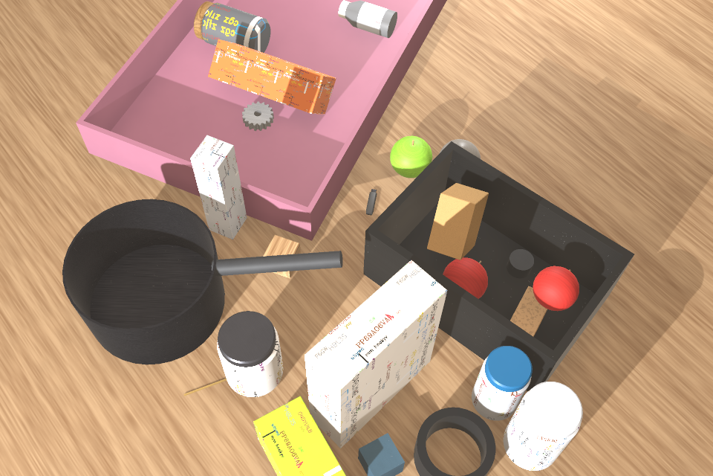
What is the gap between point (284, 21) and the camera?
143.5cm

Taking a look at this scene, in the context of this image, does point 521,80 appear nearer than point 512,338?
No

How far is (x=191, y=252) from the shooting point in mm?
1173

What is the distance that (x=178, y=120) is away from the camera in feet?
4.291

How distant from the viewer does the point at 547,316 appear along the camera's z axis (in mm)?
1129

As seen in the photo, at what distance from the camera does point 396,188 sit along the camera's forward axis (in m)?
1.247

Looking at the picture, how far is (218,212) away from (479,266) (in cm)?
38.1

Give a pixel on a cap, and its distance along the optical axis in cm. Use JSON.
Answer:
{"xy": [520, 263], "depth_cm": 114.6}

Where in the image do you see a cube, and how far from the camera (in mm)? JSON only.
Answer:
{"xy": [381, 457], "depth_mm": 978}

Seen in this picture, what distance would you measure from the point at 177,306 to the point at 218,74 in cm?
39.7

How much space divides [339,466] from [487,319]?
0.262 meters

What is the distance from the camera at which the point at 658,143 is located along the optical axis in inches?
51.37

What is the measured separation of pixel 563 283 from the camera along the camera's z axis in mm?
1020

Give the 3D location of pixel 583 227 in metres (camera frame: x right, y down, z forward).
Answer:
(0.309, -0.015, 1.071)

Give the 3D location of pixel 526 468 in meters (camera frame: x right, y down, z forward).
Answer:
(0.217, 0.295, 1.007)

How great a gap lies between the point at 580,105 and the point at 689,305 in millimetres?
393

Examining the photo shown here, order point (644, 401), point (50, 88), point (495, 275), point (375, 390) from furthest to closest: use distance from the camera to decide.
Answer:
point (50, 88)
point (495, 275)
point (644, 401)
point (375, 390)

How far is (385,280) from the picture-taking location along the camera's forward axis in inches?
44.42

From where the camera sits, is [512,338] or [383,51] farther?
[383,51]
